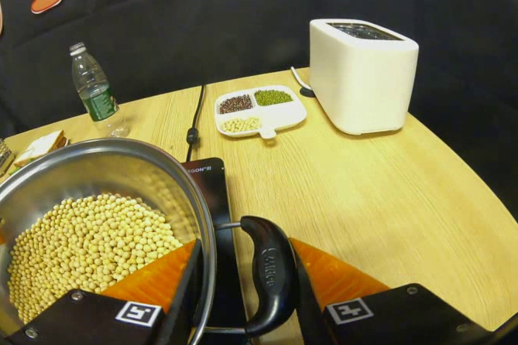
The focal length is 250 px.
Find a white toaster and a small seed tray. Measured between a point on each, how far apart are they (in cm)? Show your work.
White toaster: at (364, 58), depth ≈ 24.9 cm
Small seed tray: at (278, 116), depth ≈ 39.7 cm
Offset in the image plane ≈ 10.5 cm
Depth offset = 39.7 − 24.9 = 14.8 cm
Straight-line distance = √(offset in the image plane² + depth offset²) = √(10.5² + 14.8²) = 18.1 cm
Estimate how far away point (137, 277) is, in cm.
9.4
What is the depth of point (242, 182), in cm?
30.9
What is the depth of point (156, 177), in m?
0.203
